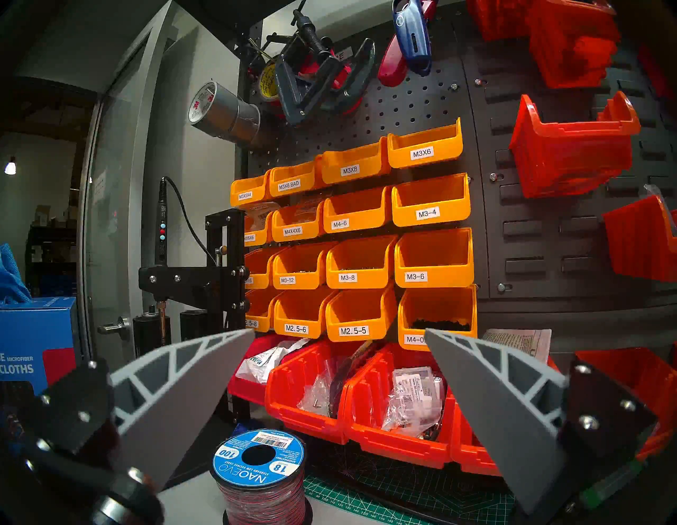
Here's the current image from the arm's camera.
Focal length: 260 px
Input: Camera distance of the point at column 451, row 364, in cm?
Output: It's 8.8 centimetres away.
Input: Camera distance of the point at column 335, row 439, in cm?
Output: It's 25.2 centimetres away.
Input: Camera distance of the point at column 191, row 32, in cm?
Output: It's 90.3 centimetres away.
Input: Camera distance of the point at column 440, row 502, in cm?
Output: It's 23.7 centimetres away.
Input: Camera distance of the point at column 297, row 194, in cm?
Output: It's 43.9 centimetres away.
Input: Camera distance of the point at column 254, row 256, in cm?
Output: It's 46.5 centimetres away.
